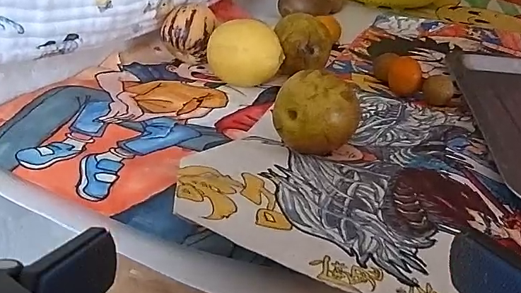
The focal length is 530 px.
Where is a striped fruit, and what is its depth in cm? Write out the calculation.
Position in the image: (189, 32)
Endpoints: (170, 51), (211, 10)
Size in pixels = √((211 − 170)² + (51 − 10)²) = 58 px
Real size ≈ 4.9 cm
Distance from the camera = focal length × real size ÷ size in pixels = 530 × 4.9 ÷ 58 = 44.8 cm
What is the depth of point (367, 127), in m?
0.367
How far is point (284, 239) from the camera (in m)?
0.221
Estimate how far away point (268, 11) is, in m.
0.647
